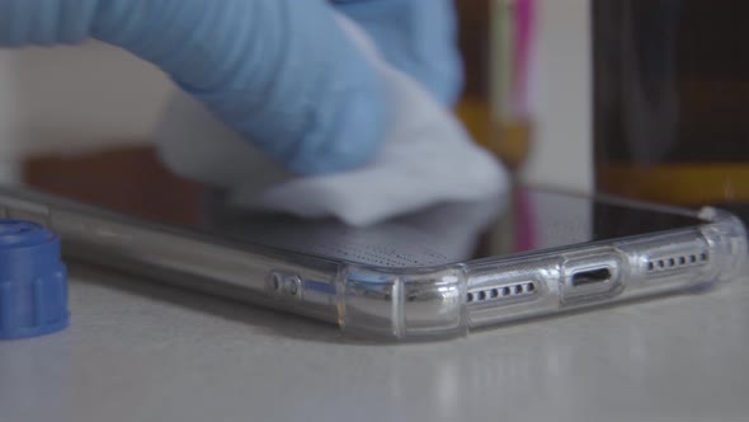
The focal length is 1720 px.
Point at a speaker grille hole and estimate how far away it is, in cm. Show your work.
Location: (502, 292)
Endpoints: (466, 298), (536, 289)
Size in the image = √((536 − 466)² + (298 − 289)²) = 71 px
Real size ≈ 1.2 cm
Distance from the camera = focal length × real size ÷ size in the image = 1720 × 1.2 ÷ 71 = 29.1 cm
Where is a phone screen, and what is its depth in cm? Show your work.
Location: (343, 240)
Endpoints: (23, 184), (693, 225)
Size in the image = √((693 − 23)² + (225 − 184)²) = 671 px
Real size ≈ 13.4 cm
Distance from the camera = focal length × real size ÷ size in the image = 1720 × 13.4 ÷ 671 = 34.3 cm
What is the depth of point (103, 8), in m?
0.29
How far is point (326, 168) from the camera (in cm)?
35.4
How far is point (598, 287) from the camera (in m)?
0.30
